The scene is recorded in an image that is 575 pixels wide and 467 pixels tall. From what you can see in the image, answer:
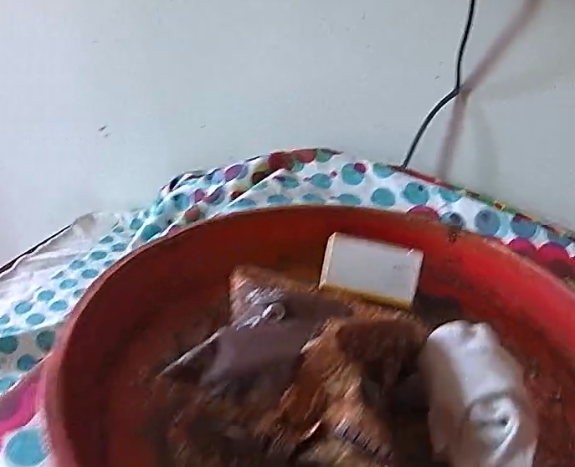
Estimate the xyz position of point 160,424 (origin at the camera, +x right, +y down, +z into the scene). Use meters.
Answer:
(-0.063, 0.094, 0.236)

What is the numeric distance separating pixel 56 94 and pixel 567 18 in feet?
2.345

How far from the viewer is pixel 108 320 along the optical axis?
27.7 centimetres

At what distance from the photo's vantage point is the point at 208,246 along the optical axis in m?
0.354

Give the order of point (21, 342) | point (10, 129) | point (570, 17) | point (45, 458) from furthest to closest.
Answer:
point (10, 129), point (21, 342), point (570, 17), point (45, 458)

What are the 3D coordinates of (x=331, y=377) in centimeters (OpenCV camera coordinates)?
(1.8, 5.5, 19.5)

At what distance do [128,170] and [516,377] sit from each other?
656 millimetres

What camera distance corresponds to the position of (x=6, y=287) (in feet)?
1.981

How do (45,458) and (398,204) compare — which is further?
(398,204)

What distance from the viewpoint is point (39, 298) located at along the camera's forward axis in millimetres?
581

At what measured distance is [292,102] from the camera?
603mm

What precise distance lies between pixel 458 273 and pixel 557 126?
0.780 ft

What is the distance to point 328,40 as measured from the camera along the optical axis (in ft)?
1.819

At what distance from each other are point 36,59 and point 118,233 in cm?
33.0

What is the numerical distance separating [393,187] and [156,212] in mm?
283

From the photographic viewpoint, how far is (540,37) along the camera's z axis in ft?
1.493

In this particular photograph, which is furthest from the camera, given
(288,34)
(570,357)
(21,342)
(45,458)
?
(288,34)

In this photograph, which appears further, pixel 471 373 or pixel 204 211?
pixel 204 211

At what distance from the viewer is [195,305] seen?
1.082ft

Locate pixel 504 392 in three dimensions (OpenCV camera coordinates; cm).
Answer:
(9.8, 6.5, 20.6)

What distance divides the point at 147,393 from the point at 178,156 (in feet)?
1.622

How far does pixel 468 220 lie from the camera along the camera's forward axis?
466 mm

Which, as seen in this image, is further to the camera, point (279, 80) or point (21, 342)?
point (279, 80)
